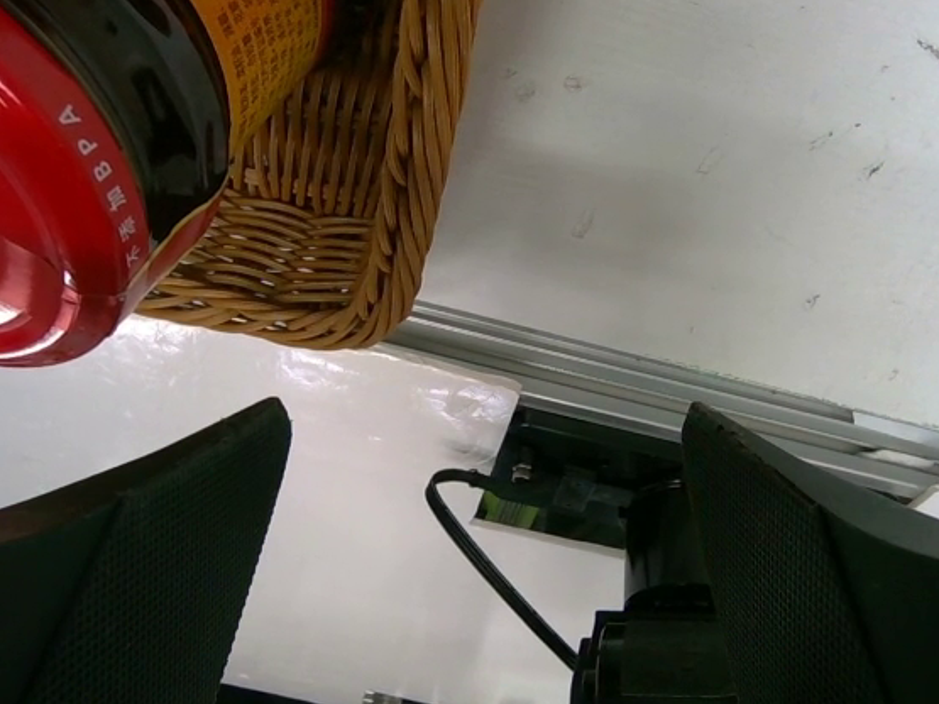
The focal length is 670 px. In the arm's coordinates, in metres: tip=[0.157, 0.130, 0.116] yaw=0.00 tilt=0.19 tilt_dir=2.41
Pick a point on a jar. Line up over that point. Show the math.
Jar: pixel (136, 48)
Where the gripper would land: (540, 173)
Error right in the image ≈ -0.040 m
Error up in the image ≈ 0.084 m
Image right, in the arm's axes = (cos(yaw), sin(yaw)) = (cos(0.00), sin(0.00)) = (1.000, 0.000)
Image up, in the arm's axes = (-sin(yaw), cos(yaw)) = (0.000, 1.000)
Move = error right * image right + error up * image up = -0.040 * (1.000, 0.000) + 0.084 * (0.000, 1.000) = (-0.040, 0.084) m
New position = tip + move = (0.157, 0.130) + (-0.040, 0.084) = (0.117, 0.214) m
Distance to move = sqrt((-0.040)^2 + 0.084^2) = 0.093 m
Lined up before moving (within 0.02 m)? 0.093 >= 0.02, so no
